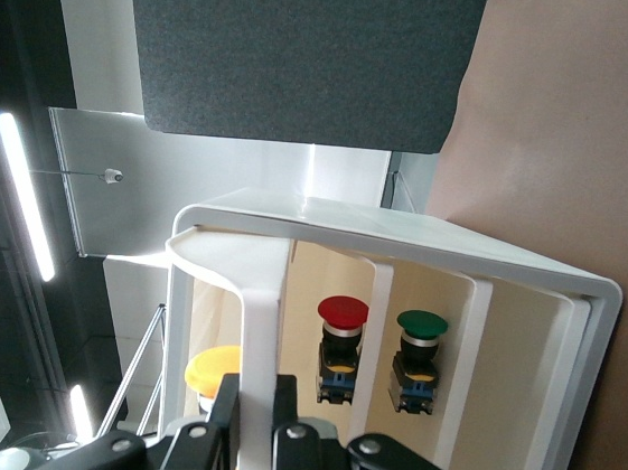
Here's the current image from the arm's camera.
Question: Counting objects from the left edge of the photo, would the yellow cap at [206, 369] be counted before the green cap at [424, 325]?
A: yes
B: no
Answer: A

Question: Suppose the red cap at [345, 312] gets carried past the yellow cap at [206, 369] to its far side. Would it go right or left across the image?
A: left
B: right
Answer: A

